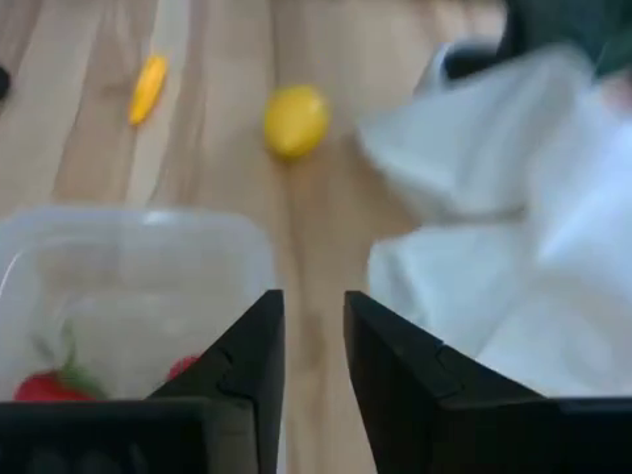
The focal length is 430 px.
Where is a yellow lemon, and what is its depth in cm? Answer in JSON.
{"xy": [299, 112], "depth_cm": 26.4}
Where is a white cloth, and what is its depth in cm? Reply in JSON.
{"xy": [562, 291], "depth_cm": 20.4}
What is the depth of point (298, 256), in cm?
24.9
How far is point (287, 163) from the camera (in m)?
0.28
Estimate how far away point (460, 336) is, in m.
0.22
